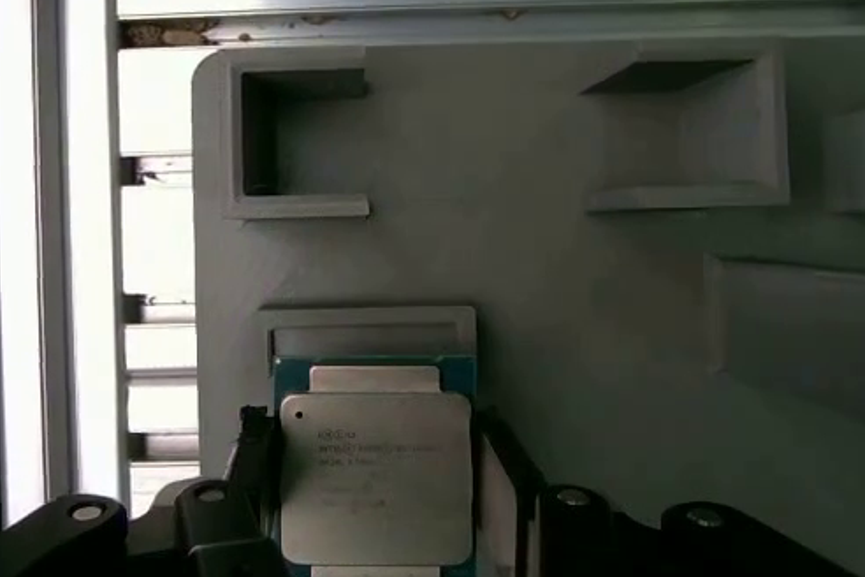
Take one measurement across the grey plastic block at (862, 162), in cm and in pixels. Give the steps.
Physical size: about 2.6 cm
Edge pixels: (862, 111), (862, 211)
Apparent size = 211 - 111 = 100 px
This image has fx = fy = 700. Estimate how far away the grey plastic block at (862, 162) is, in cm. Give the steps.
Depth = focal length * physical size / apparent size = 700 * 2.6 / 100 = 18.2 cm
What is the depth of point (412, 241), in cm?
19.2
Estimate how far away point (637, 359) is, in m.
0.191
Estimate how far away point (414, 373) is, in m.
0.158
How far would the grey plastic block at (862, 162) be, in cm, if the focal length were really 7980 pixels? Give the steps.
Depth = focal length * physical size / apparent size = 7980 * 2.6 / 100 = 207.5 cm
